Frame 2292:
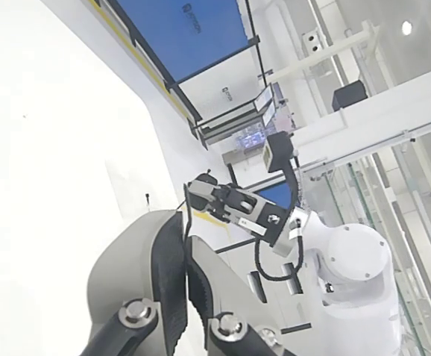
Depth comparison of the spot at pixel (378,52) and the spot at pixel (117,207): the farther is the spot at pixel (378,52).
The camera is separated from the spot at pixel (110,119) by 21.9 in.
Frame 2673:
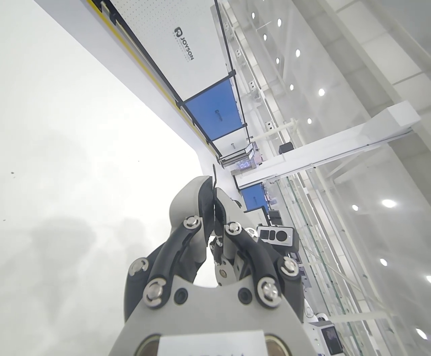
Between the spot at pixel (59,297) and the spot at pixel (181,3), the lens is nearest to the spot at pixel (59,297).
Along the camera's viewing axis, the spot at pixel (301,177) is 178.7 in out.
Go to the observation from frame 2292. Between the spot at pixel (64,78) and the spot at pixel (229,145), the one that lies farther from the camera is the spot at pixel (229,145).
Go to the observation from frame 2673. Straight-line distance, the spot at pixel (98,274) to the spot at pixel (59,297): 1.7 in.
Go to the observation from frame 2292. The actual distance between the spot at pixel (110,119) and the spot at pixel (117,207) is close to 6.6 in.
